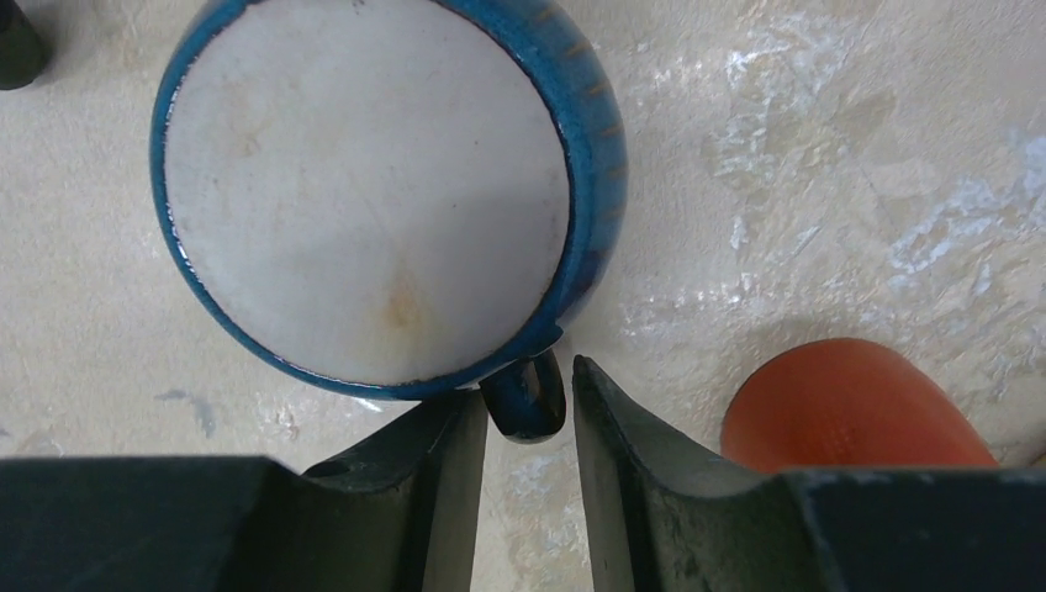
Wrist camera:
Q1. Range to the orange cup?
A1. around 0.137 m

